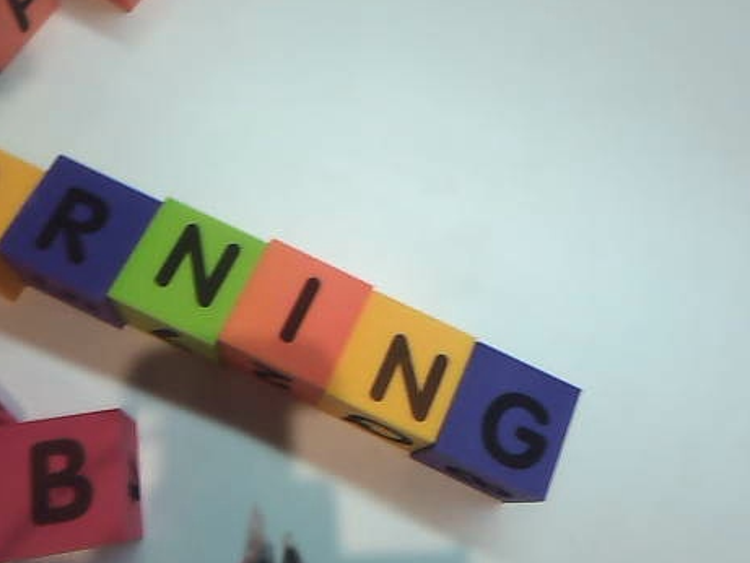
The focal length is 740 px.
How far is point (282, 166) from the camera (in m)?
0.384
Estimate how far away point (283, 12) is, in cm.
41.1
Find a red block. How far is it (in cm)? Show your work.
Position in the image: (62, 475)
Edge pixels: (48, 418), (68, 550)
Size in pixels = sqrt((68 - 48)^2 + (550 - 418)^2) = 134 px
Real size ≈ 4.9 cm
Distance = focal length * real size / size in pixels = 740 * 4.9 / 134 = 27.1 cm
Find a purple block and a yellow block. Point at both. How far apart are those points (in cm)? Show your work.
Purple block: pixel (500, 441), depth ≈ 30.7 cm
Yellow block: pixel (402, 362), depth ≈ 31.1 cm
Offset in the image plane ≈ 5.1 cm
Depth offset = 31.1 - 30.7 = 0.4 cm
Total distance = sqrt(offset in the image plane^2 + depth offset^2) = sqrt(5.1^2 + 0.4^2) = 5.1 cm
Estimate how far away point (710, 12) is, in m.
0.448
